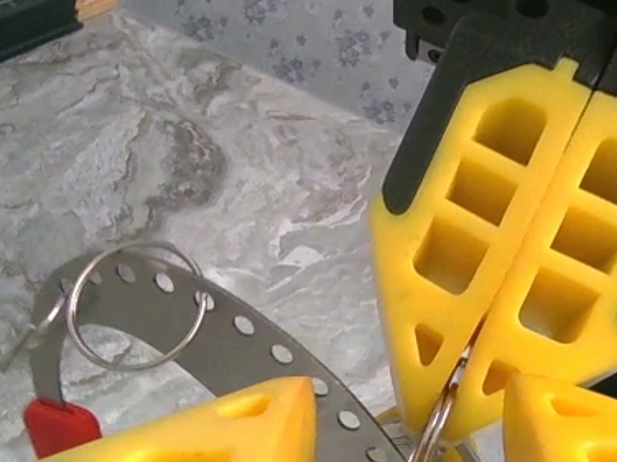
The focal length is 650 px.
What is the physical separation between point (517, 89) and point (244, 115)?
0.517 metres

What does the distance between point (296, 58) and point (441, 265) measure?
0.661 metres

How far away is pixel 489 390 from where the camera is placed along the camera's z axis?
0.342ft

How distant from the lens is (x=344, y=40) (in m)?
0.711

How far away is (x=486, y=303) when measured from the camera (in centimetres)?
10.2

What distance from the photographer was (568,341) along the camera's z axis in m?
0.101

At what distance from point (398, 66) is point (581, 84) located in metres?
0.635

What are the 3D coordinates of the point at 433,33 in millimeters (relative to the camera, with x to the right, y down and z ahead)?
(29, -46, 145)

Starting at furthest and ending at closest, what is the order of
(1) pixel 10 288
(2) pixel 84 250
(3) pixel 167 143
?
1. (3) pixel 167 143
2. (2) pixel 84 250
3. (1) pixel 10 288

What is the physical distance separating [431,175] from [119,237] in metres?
0.379

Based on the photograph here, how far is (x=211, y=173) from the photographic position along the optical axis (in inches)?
20.89

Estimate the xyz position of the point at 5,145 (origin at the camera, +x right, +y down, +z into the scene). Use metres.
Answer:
(-0.212, -0.062, 0.484)

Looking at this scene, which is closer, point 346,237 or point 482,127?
point 482,127

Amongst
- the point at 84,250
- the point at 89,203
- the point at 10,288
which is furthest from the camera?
the point at 89,203

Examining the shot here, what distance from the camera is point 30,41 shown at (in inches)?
22.45

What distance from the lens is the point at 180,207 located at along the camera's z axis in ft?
1.614

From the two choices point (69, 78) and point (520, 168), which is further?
point (69, 78)

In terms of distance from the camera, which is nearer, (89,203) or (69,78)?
(89,203)

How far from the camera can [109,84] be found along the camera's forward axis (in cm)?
57.3

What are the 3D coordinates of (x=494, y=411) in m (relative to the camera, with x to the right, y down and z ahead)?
(0.029, 0.028, 0.101)

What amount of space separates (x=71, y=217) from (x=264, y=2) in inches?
14.68

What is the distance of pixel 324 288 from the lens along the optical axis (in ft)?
1.564

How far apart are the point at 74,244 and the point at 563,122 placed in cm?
38.9
